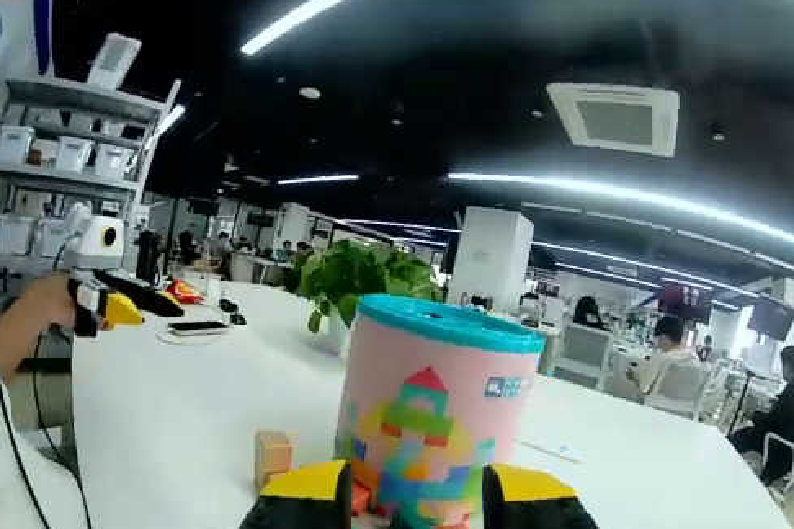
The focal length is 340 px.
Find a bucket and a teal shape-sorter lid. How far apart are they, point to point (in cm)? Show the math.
Bucket: pixel (437, 374), depth ≈ 27.2 cm
Teal shape-sorter lid: pixel (525, 342), depth ≈ 28.3 cm
Offset across the image ≈ 8.2 cm
Depth offset = 28.3 - 27.2 = 1.1 cm
Straight-line distance = √(offset across the image² + depth offset²) = √(8.2² + 1.1²) = 8.3 cm
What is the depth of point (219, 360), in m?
0.609
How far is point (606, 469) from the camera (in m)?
0.449
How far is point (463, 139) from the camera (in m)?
3.522
